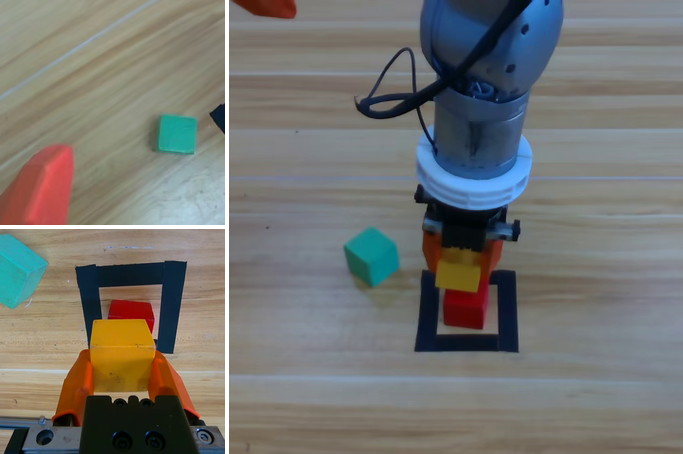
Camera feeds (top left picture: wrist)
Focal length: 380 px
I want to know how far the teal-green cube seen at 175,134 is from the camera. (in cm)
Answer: It's roughly 40.9 centimeters from the lens.
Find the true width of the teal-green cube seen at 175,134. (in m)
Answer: Somewhere near 0.042 meters.
